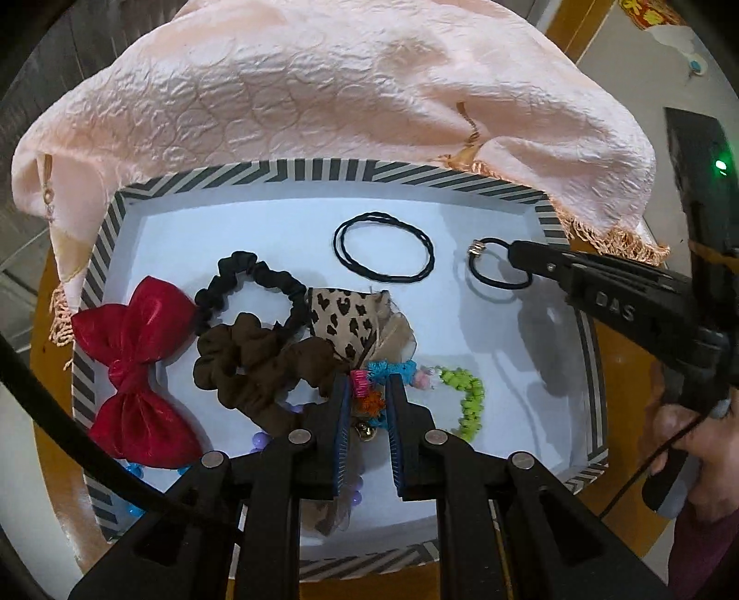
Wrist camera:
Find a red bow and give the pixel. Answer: x=134, y=369
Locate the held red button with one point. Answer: held red button not found
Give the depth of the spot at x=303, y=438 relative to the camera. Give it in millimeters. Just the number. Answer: 76
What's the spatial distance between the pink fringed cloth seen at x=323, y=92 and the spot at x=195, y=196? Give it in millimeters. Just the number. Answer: 110
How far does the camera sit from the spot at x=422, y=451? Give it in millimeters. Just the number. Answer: 75
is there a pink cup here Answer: no
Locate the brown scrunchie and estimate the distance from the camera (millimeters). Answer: x=259, y=364, 125 millimetres
